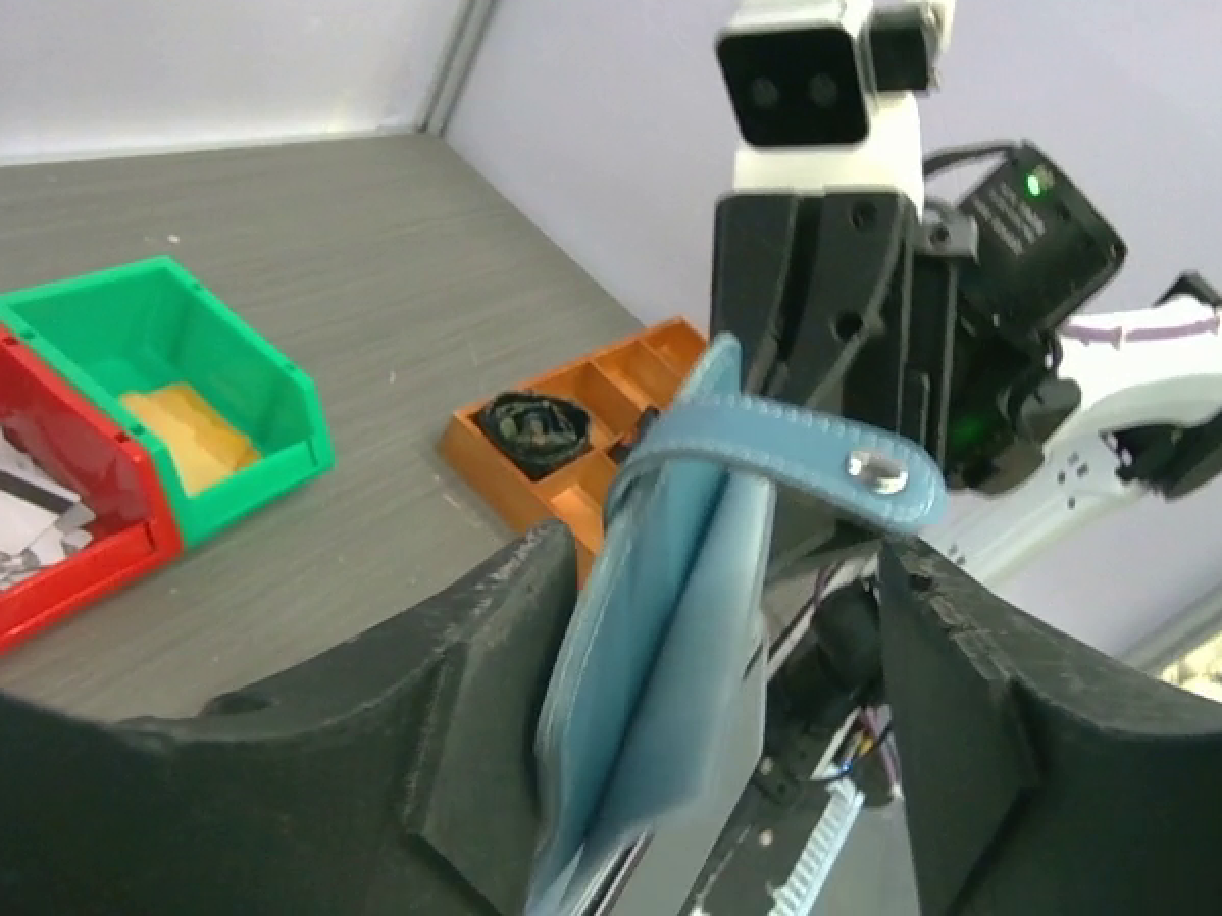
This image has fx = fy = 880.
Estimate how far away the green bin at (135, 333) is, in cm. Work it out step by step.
Real size ≈ 18.7 cm
Edge pixels: (89, 273), (277, 496)
Apparent size = sqrt((277 - 89)^2 + (496 - 273)^2) = 292 px
Distance from the camera = focal length * real size / apparent size = 880 * 18.7 / 292 = 56.4 cm
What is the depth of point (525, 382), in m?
0.772
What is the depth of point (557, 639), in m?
0.133
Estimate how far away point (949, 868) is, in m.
0.098
